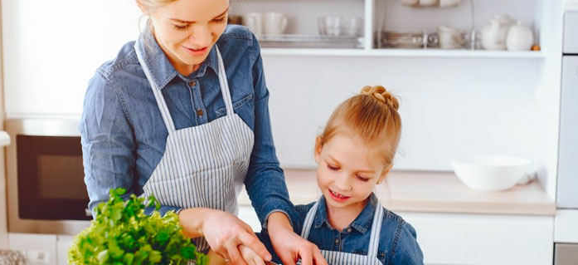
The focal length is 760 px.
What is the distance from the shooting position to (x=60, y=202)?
2.92 meters

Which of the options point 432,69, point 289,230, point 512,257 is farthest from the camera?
point 432,69

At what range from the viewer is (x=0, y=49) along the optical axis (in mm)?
2916

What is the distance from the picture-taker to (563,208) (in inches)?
103

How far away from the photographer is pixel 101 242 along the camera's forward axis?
104 centimetres

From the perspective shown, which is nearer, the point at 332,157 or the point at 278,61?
the point at 332,157

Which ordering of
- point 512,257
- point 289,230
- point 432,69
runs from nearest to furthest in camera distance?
point 289,230 < point 512,257 < point 432,69

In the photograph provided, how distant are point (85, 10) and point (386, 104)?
5.20ft

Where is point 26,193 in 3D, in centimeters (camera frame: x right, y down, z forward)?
(-101, 24, 295)

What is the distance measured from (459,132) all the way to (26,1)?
1788mm

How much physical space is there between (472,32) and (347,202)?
1643 millimetres

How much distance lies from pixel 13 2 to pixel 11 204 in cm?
77

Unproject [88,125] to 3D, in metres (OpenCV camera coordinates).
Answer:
(-0.38, -0.01, 1.45)

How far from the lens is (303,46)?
3.06m

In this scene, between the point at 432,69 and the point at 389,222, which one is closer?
the point at 389,222

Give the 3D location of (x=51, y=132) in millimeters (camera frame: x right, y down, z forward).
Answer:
(-892, 1, 2891)

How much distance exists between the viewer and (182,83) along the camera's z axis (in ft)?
5.11

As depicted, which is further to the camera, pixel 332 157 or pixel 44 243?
pixel 44 243

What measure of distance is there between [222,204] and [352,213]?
0.94ft

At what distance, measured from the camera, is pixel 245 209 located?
272 centimetres

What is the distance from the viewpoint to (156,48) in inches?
60.1

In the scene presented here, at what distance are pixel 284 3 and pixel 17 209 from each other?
1344 mm

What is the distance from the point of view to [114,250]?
1.03 m
